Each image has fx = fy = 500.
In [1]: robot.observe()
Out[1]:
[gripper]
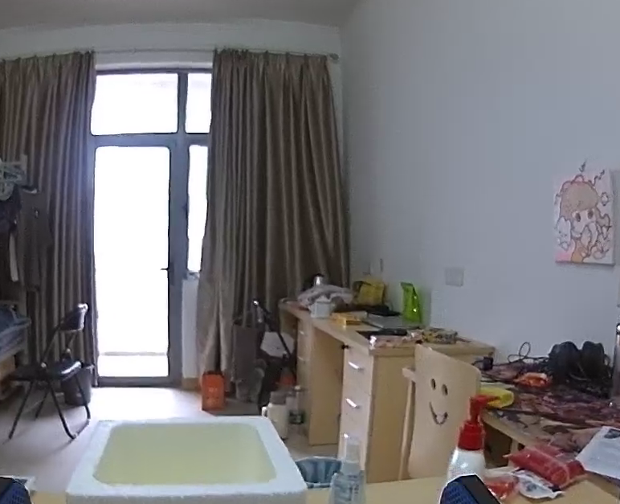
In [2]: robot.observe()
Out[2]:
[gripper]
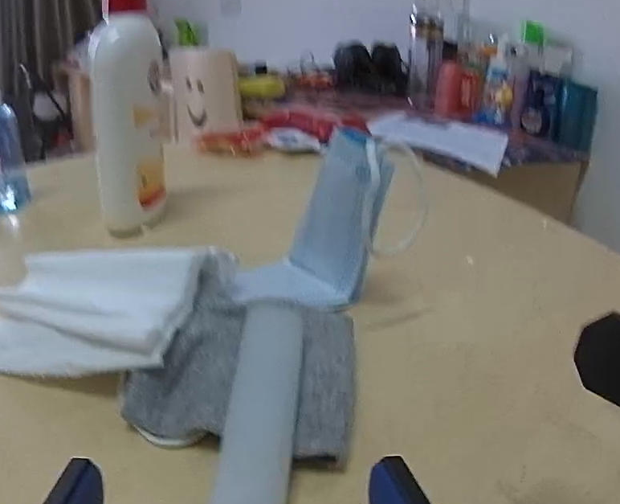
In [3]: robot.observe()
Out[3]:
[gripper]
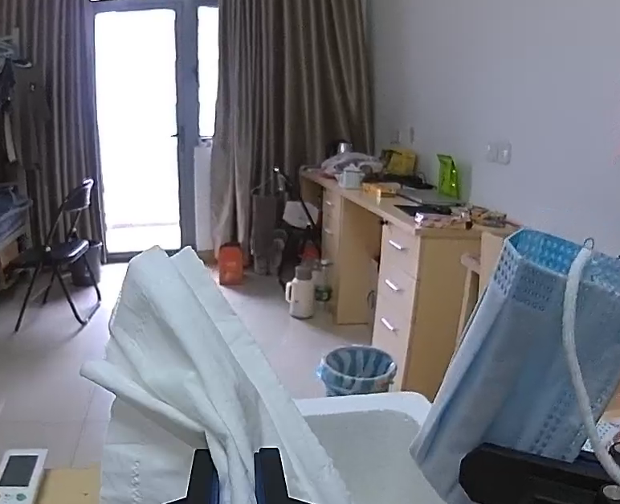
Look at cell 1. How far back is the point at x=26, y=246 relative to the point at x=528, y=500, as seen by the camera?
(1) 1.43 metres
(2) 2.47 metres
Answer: 2
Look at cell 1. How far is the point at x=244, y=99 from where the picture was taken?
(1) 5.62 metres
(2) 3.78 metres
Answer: 2
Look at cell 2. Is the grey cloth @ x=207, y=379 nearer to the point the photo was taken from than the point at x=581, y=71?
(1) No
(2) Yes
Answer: 2
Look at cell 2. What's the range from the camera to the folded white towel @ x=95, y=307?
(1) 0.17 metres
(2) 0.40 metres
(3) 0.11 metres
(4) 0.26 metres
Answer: 1
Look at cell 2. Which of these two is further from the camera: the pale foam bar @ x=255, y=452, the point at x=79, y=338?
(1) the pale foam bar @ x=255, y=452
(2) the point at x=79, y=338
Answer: 2
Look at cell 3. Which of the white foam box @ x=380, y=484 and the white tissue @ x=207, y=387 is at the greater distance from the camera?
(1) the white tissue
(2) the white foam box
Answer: 2
